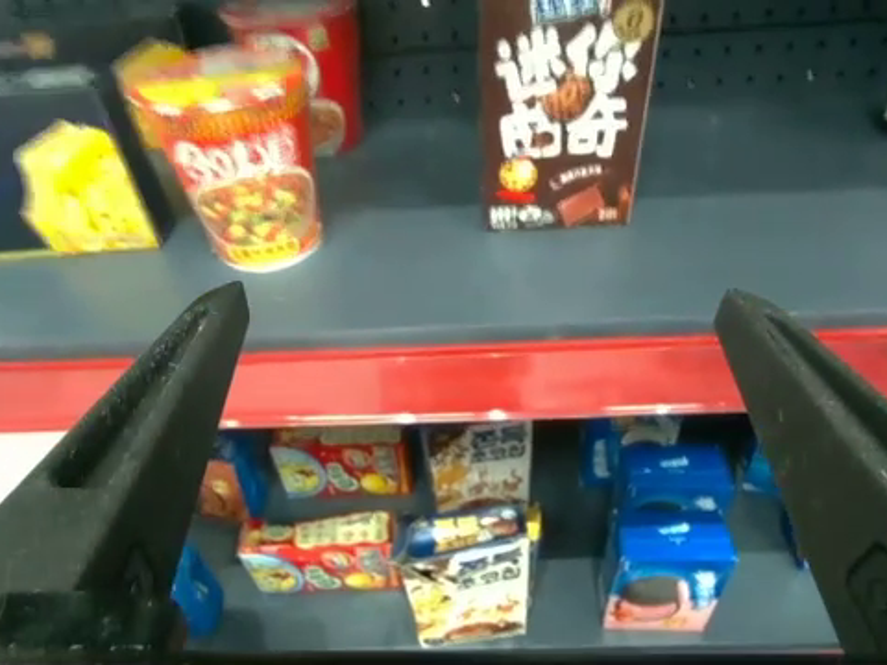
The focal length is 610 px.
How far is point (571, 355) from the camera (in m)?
0.30
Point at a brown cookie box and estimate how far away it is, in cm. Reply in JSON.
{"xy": [570, 111], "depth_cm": 32.7}
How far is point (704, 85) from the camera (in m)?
0.51
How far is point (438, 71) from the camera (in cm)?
50.4
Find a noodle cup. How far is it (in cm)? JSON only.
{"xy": [243, 150], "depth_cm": 30.5}
